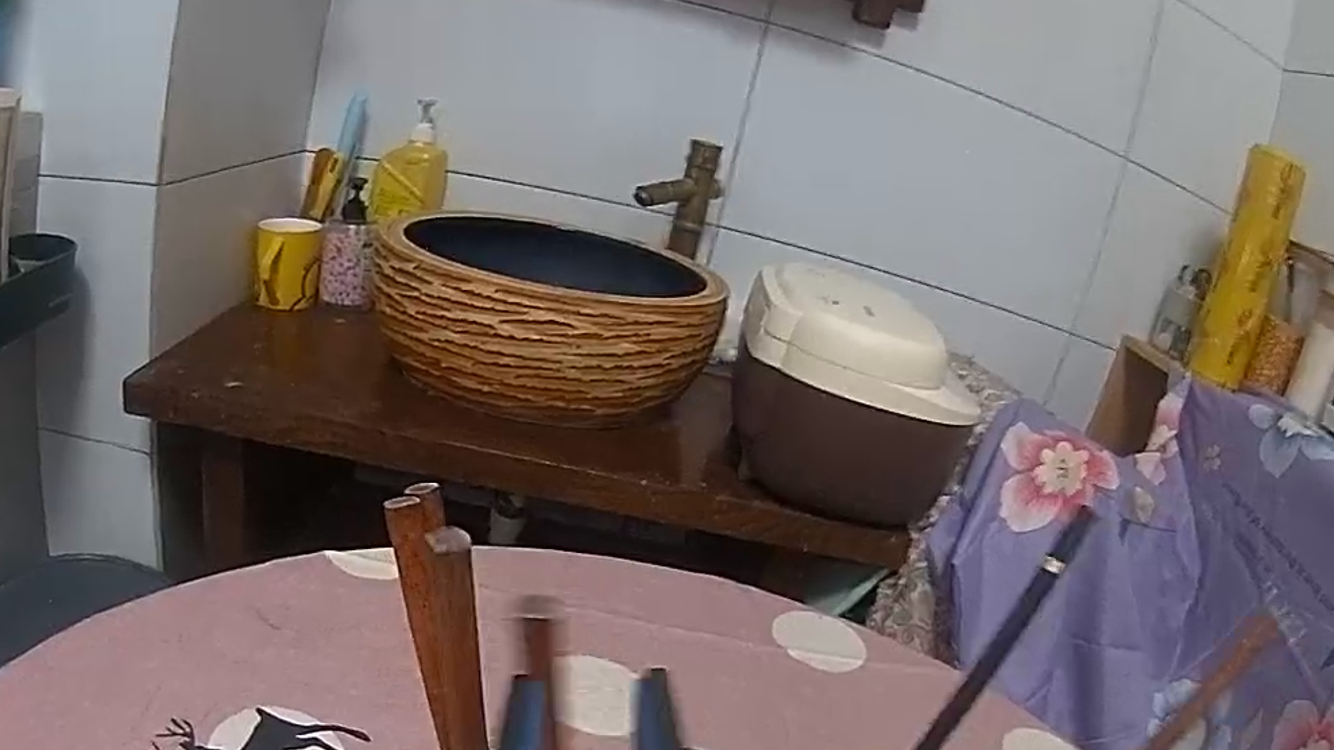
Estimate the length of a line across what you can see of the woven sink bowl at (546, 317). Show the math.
Real span ≈ 35.1 cm
Edges: (369, 294), (710, 351)
Apparent span = sqrt((710 - 369)^2 + (351 - 294)^2) = 346 px
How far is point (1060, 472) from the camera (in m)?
0.749
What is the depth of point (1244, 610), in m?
0.764
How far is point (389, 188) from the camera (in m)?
1.016
